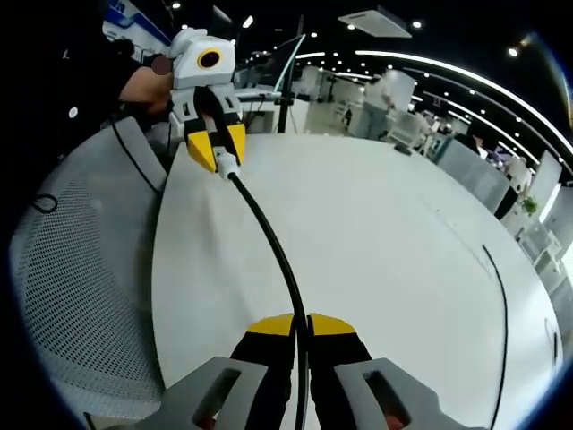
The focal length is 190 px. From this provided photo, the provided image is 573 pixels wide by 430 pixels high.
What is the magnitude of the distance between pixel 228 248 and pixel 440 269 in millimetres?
340

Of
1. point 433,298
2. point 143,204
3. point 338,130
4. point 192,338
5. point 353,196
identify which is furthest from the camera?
point 338,130

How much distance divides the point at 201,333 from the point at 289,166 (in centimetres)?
38.3

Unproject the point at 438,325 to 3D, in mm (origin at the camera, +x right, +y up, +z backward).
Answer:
(195, -139, -171)

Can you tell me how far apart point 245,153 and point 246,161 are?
5.0 cm

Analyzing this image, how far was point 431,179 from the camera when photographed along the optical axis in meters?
0.595

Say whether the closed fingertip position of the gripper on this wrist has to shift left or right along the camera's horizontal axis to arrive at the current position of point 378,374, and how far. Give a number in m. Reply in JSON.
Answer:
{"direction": "right", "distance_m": 0.025}

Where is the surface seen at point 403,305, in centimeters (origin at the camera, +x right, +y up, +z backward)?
(14.0, -10.7, -19.6)

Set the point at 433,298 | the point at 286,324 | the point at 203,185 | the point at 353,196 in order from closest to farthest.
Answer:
1. the point at 286,324
2. the point at 433,298
3. the point at 203,185
4. the point at 353,196

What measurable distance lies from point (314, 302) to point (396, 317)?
104mm

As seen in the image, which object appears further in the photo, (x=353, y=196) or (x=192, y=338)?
(x=353, y=196)

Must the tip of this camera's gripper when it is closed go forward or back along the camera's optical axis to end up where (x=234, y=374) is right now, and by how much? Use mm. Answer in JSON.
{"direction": "back", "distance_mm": 79}

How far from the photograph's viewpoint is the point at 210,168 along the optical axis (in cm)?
17.0

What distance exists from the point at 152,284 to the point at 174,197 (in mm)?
174

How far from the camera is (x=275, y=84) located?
0.527m

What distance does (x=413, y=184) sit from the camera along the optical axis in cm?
49.7

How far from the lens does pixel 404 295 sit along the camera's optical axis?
0.683 feet

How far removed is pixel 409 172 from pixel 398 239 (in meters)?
0.431

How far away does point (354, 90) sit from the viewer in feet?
12.966

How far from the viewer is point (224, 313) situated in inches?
6.56

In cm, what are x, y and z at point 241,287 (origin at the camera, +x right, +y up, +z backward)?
(-5.6, -7.1, -19.3)

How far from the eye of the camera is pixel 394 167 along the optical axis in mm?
573

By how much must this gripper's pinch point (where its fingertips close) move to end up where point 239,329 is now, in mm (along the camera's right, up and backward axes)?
(-56, -41, -32)

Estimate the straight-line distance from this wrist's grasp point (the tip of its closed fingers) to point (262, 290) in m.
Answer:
0.079

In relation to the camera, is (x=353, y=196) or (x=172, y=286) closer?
(x=172, y=286)

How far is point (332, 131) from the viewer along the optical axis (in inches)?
137.74

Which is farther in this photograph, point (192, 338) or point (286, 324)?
point (192, 338)
